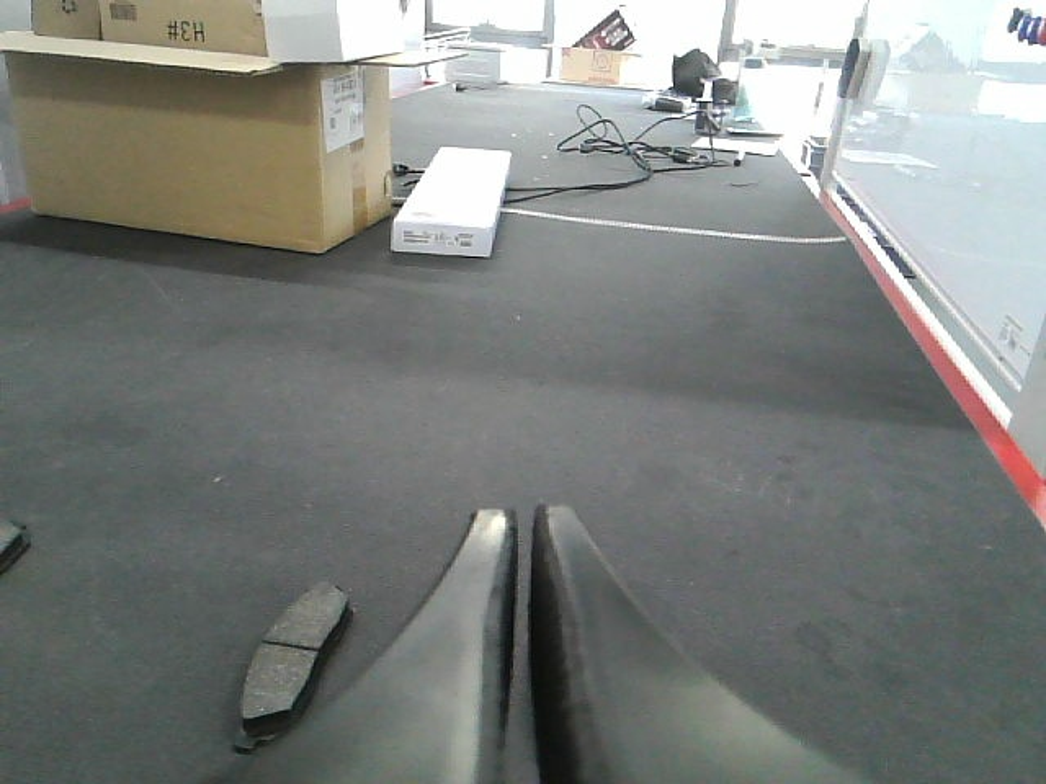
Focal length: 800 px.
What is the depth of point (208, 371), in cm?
76.1
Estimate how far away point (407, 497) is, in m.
0.59
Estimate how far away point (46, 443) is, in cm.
63.1
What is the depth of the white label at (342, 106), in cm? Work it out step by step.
Actual size ~ 9.0 cm
Opposite edges: (341, 76), (345, 146)
Size in pixels = sqrt((345 - 341)**2 + (146 - 76)**2) = 70 px
Distance from the camera = focal length * actual size / size in pixels = 800 * 9.0 / 70 = 102.9 cm
